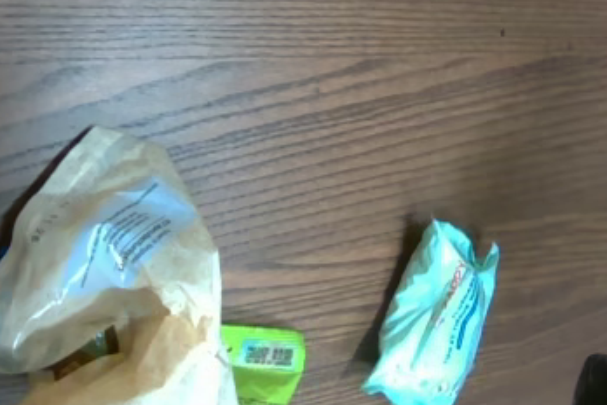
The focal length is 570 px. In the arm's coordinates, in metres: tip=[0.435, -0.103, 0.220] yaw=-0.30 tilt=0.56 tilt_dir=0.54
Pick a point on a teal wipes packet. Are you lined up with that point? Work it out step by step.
Teal wipes packet: pixel (431, 329)
Spot straight below the gripper: (120, 248)
Error right in the image ≈ 0.194 m
Error up in the image ≈ -0.067 m
Image right, in the arm's axes = (cos(yaw), sin(yaw)) = (cos(-0.30), sin(-0.30)) = (0.955, -0.296)
Image up, in the arm's axes = (-sin(yaw), cos(yaw)) = (0.296, 0.955)
Move = error right × image right + error up × image up = 0.194 × (0.955, -0.296) + (-0.067) × (0.296, 0.955) = (0.165, -0.121) m
New position = tip + move = (0.435, -0.103) + (0.165, -0.121) = (0.600, -0.224) m
Distance to move = √(0.165² + (-0.121)²) = 0.205 m
Lined up (within 0.02 m)? 0.205 ≥ 0.02, so no
